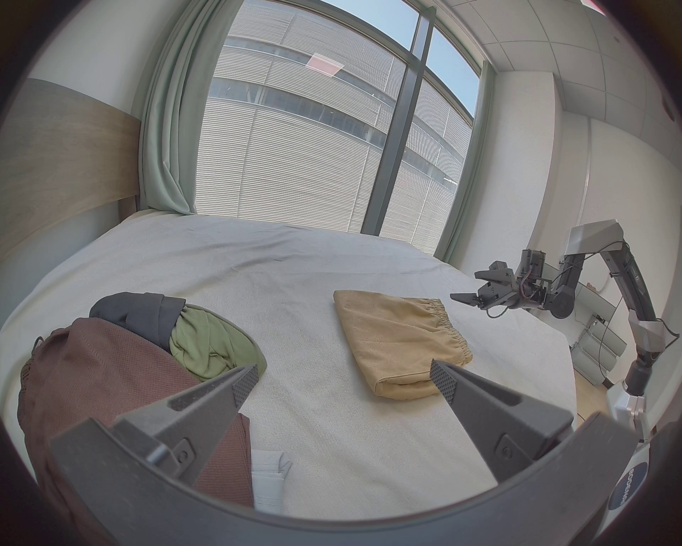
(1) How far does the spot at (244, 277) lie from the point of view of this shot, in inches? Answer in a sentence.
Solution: From the lens, the spot at (244, 277) is about 15.8in away.
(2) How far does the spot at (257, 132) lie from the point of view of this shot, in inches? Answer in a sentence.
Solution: From the lens, the spot at (257, 132) is about 34.2in away.
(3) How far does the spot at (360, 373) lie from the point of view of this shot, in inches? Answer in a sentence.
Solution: From the lens, the spot at (360, 373) is about 10.0in away.
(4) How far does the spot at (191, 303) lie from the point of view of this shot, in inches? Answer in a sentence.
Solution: From the lens, the spot at (191, 303) is about 10.6in away.
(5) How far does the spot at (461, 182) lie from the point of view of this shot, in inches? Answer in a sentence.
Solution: From the lens, the spot at (461, 182) is about 63.0in away.
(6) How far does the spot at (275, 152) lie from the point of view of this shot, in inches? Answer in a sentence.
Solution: From the lens, the spot at (275, 152) is about 38.5in away.
